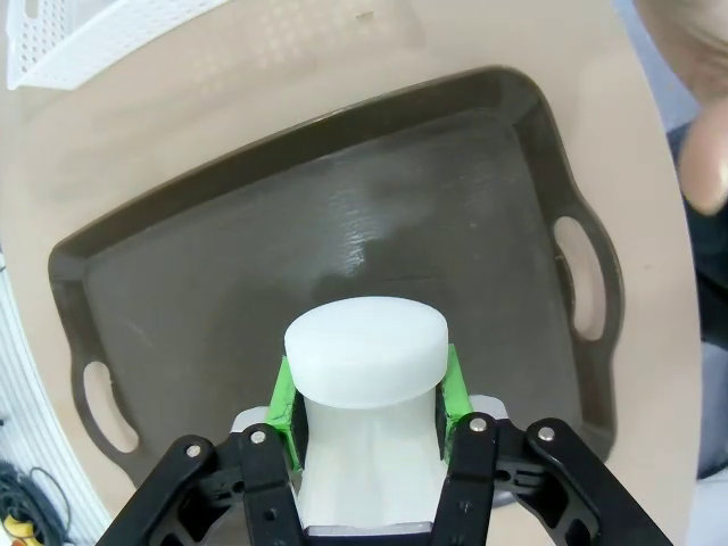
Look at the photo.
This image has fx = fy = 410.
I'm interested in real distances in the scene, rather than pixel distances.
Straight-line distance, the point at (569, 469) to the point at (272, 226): 23.1 cm.
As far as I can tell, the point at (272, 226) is 26.8 cm from the camera.
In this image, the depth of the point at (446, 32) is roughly 23.9 cm.
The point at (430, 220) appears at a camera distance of 25.7 cm.
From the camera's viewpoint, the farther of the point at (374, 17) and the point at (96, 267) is the point at (96, 267).
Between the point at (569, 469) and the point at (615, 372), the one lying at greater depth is the point at (615, 372).
